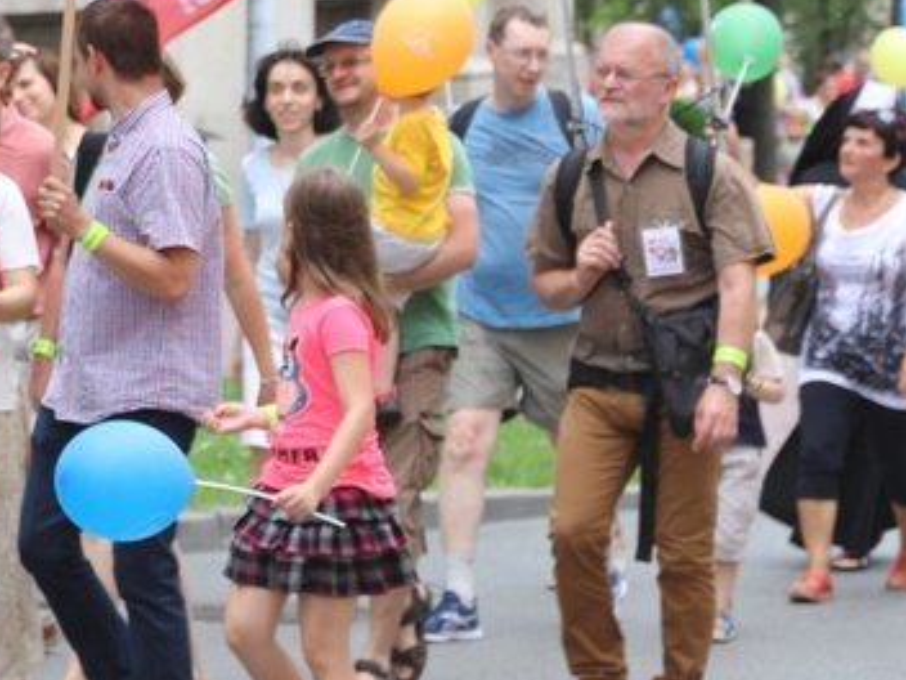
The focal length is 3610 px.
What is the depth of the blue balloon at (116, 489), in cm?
774.2
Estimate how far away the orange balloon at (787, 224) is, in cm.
1136.7
